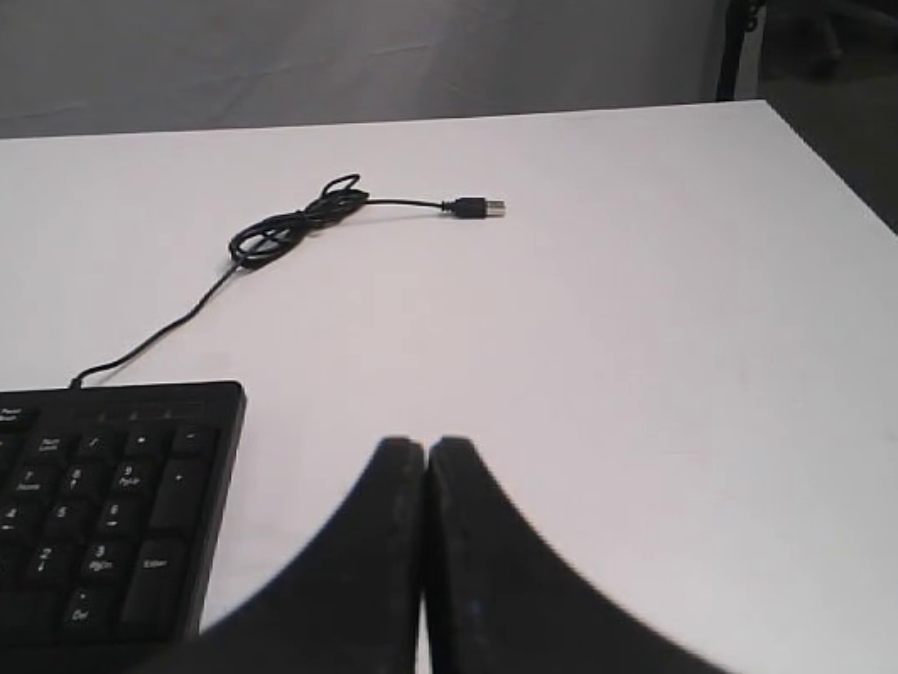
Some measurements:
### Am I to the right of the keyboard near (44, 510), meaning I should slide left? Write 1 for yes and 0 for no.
1

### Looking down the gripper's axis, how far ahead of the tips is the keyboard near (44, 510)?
Around 0.169m.

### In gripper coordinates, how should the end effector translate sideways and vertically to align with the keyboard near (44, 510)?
Left by 0.138m, down by 0.107m.

